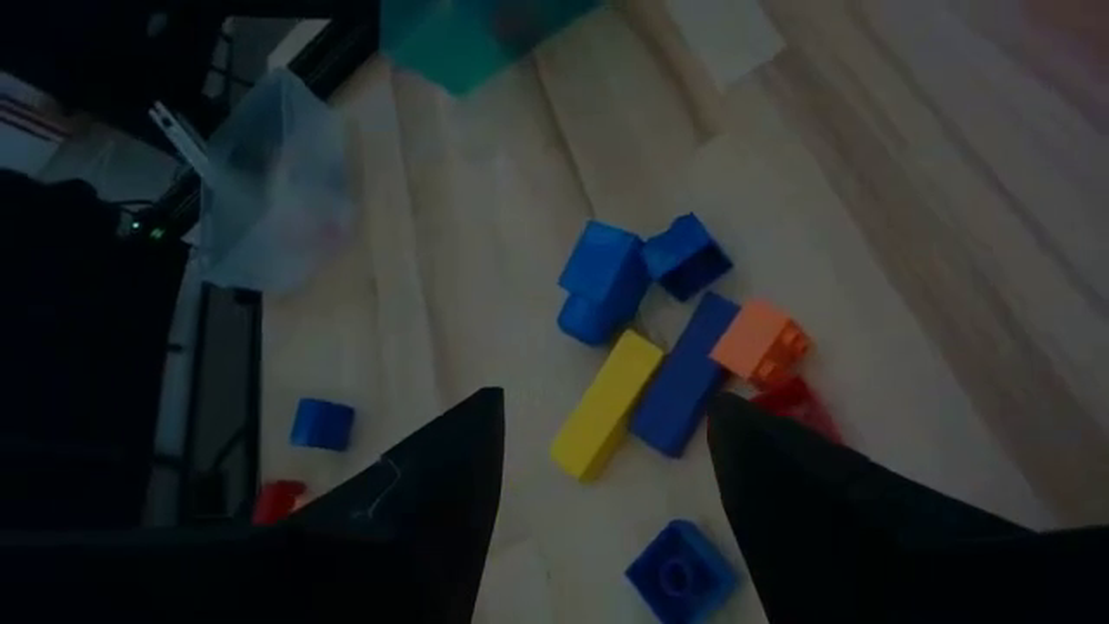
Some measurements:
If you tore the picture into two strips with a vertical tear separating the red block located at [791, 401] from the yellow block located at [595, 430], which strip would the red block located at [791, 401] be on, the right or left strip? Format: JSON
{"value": "right"}
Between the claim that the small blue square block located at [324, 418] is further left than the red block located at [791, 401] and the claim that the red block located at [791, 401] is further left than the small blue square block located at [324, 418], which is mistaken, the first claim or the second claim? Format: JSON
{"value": "the second claim"}
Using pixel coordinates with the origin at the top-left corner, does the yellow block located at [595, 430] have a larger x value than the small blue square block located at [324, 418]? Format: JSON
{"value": "yes"}
